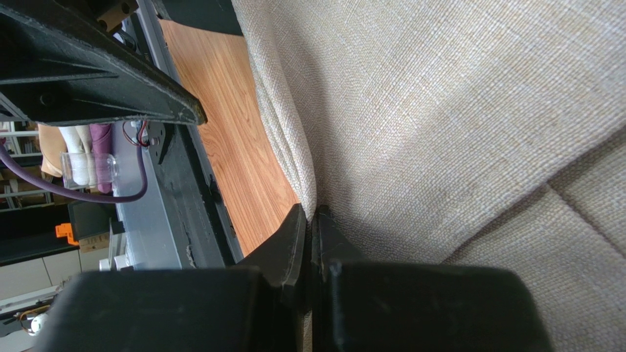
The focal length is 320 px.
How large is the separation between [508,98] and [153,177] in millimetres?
439

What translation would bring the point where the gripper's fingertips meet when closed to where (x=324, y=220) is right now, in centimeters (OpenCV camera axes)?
(0.6, 0.0, -3.3)

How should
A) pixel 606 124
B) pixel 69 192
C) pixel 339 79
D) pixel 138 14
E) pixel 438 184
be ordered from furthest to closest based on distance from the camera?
pixel 138 14
pixel 69 192
pixel 339 79
pixel 438 184
pixel 606 124

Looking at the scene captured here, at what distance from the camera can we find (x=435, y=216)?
0.104 metres

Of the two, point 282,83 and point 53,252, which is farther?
point 53,252

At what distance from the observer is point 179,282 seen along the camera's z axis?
33 millimetres

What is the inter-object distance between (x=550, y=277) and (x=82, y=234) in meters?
3.708

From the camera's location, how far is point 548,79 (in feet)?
0.255

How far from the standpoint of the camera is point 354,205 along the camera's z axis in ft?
0.429

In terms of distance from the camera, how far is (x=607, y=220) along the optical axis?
0.242 ft

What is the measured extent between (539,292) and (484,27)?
0.074m

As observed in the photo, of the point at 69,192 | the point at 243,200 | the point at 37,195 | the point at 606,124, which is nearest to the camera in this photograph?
the point at 606,124

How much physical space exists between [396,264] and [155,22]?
41.6 cm

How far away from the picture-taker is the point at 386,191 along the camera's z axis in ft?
0.386

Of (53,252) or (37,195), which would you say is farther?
(37,195)

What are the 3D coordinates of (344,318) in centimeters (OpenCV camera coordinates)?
(0.4, 1.4, 3.1)

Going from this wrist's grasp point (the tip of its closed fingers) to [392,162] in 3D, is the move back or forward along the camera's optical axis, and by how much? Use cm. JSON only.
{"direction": "back", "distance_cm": 3.4}

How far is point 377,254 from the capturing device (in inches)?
4.88

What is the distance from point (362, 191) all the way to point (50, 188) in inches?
12.54

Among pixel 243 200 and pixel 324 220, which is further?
pixel 243 200

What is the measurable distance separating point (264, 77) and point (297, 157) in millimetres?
41

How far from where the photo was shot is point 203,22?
7.19 inches

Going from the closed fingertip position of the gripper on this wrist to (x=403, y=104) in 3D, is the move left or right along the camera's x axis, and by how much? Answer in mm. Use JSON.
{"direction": "right", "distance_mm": 34}

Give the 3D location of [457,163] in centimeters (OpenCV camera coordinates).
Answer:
(4.6, -0.4, 9.6)

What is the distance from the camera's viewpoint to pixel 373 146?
122 millimetres

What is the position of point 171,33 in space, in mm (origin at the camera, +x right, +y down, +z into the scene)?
(-138, -142, 314)

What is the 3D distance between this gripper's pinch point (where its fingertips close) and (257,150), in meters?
0.074
